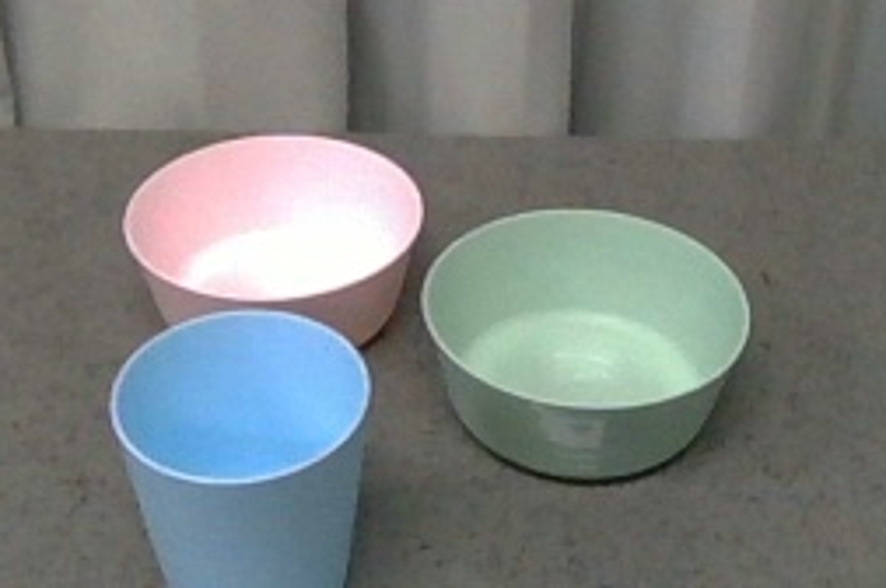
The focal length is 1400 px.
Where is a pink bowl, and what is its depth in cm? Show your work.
Pixel: (302, 225)
Edges: (124, 219), (410, 246)
Apparent span = √((410 - 124)² + (246 - 219)²) = 287 px
Physical span ≈ 11.8 cm
Depth = focal length × physical span / apparent span = 1400 × 11.8 / 287 = 57.6 cm
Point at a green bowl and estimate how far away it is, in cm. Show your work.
Pixel: (590, 330)
Edges: (435, 344), (744, 344)
Apparent span = 744 - 435 = 309 px
Physical span ≈ 11.4 cm
Depth = focal length × physical span / apparent span = 1400 × 11.4 / 309 = 51.7 cm
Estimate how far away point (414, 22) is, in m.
0.704
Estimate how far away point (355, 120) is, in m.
0.744
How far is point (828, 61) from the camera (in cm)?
73.9
